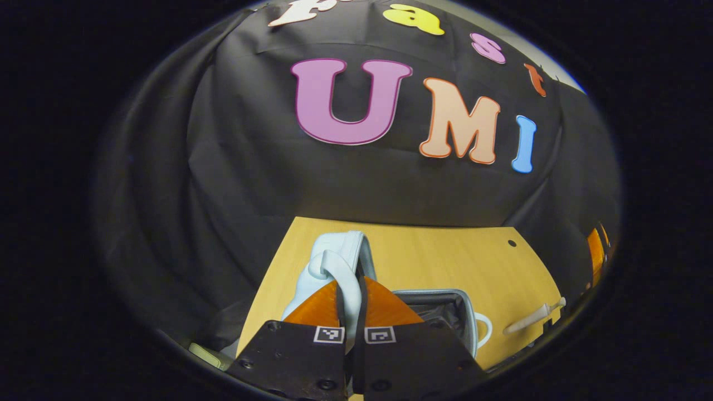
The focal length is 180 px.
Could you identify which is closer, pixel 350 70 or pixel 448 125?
pixel 350 70

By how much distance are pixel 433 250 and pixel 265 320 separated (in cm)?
56.5

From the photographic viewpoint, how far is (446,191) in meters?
0.59

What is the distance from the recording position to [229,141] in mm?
444

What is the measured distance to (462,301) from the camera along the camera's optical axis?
12.39 inches

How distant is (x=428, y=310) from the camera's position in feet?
1.11

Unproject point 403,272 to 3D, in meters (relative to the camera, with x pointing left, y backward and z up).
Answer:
(-0.138, -0.478, -0.229)

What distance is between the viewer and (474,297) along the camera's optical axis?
0.37 meters

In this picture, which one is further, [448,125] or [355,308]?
[448,125]

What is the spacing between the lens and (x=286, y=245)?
53.1cm

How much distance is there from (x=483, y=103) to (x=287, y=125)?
2.092 feet

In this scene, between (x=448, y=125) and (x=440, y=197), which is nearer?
(x=448, y=125)

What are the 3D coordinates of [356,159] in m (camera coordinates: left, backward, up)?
(0.000, -0.512, 0.149)

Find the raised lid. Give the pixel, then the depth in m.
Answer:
(334,262), 0.136 m

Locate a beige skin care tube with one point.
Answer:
(532, 318)

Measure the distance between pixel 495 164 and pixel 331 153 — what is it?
2.014 feet

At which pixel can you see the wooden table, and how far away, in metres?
[445,256], 0.535 metres

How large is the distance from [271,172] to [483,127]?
2.444 ft

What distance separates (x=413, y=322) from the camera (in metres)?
0.07

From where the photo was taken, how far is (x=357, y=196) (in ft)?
1.97
